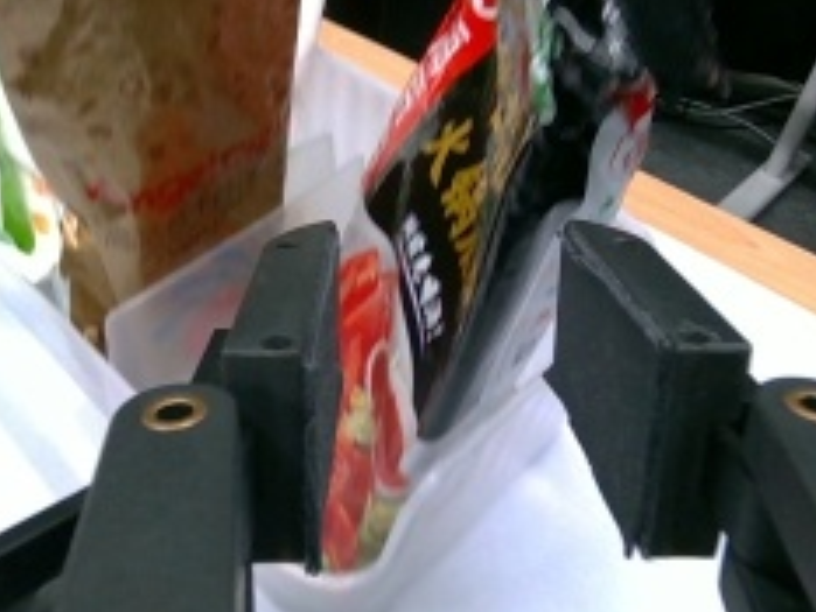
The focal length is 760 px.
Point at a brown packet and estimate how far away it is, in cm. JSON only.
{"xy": [141, 12], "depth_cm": 18.4}
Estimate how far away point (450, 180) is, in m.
0.197
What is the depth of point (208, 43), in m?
0.202
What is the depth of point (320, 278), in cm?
8.9
